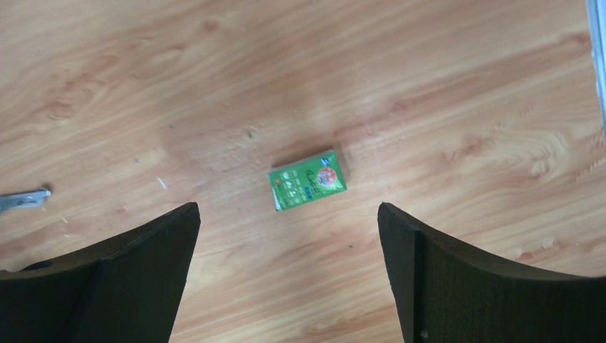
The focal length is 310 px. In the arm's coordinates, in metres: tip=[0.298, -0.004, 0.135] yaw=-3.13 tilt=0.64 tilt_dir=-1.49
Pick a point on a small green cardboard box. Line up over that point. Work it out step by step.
Small green cardboard box: pixel (306, 180)
Where the gripper would land: (298, 166)
Gap right in the picture ≈ 0.006 m
Gap up in the picture ≈ -0.011 m
Picture right, in the arm's axes = (cos(yaw), sin(yaw)) = (cos(-3.13), sin(-3.13)) = (-1.000, -0.012)
Picture up, in the arm's axes = (-sin(yaw), cos(yaw)) = (0.012, -1.000)
Move = gap right · picture right + gap up · picture up = 0.006 · (-1.000, -0.012) + (-0.011) · (0.012, -1.000) = (-0.006, 0.011) m
Goal = tip + move = (0.298, -0.004) + (-0.006, 0.011) = (0.292, 0.007) m
Distance to move = √((-0.006)² + 0.011²) = 0.013 m
Already lined up (within 0.02 m)? 0.013 < 0.02, so yes
